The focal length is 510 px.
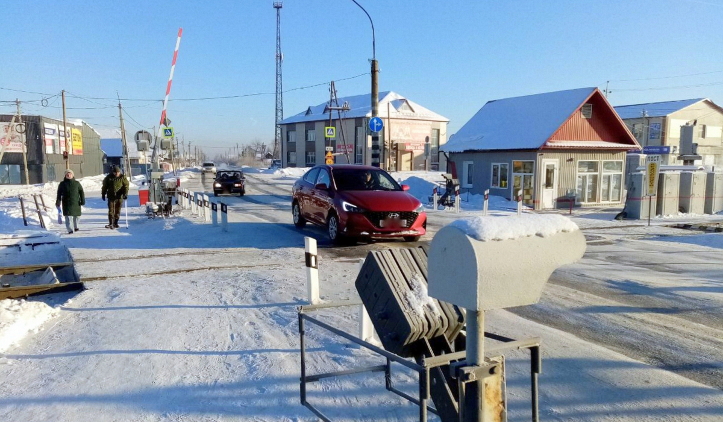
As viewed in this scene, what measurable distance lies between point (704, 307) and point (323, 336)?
4.89 meters

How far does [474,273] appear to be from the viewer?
6.98ft

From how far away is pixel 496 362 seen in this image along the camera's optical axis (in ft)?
7.90

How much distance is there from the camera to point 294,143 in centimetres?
6669

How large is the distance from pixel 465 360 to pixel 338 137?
58.5 meters

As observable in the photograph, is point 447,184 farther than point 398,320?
Yes

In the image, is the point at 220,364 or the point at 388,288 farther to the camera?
the point at 220,364

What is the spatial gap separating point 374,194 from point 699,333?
643cm

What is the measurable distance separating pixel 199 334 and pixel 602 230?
501 inches

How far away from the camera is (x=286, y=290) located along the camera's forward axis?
6.76 metres

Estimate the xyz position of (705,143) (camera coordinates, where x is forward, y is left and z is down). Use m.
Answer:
(47.06, -32.06, -6.31)

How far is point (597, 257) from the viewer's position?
1012 cm

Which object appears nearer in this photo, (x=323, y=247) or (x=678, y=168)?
(x=323, y=247)

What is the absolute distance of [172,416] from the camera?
11.9 ft

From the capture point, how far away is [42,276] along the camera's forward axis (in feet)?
30.5

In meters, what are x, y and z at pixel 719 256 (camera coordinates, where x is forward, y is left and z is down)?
(10.17, -7.21, 0.92)

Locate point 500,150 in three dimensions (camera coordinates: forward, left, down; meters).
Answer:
(24.41, -6.73, -2.92)

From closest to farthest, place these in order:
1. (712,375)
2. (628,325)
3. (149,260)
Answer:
1. (712,375)
2. (628,325)
3. (149,260)

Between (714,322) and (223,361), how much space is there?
5439 mm

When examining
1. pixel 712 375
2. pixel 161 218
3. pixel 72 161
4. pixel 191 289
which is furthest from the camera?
pixel 72 161

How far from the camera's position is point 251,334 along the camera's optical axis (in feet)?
17.0

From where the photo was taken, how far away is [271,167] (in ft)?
246

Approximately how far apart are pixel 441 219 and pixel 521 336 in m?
11.7
